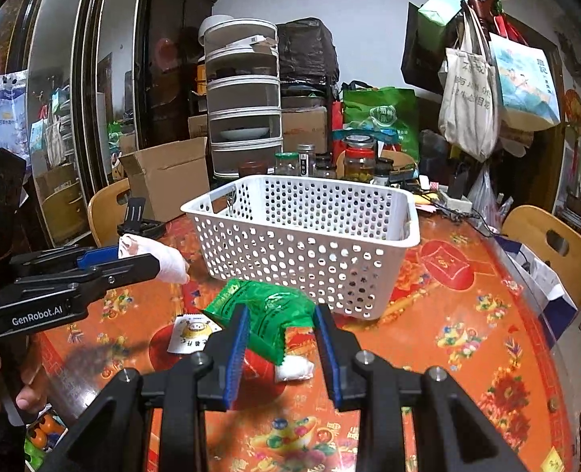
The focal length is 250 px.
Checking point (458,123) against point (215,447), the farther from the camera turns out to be point (458,123).
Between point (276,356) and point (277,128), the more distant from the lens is point (277,128).
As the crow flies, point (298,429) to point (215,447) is 3.1 inches.
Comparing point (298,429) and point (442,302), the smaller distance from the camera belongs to point (298,429).
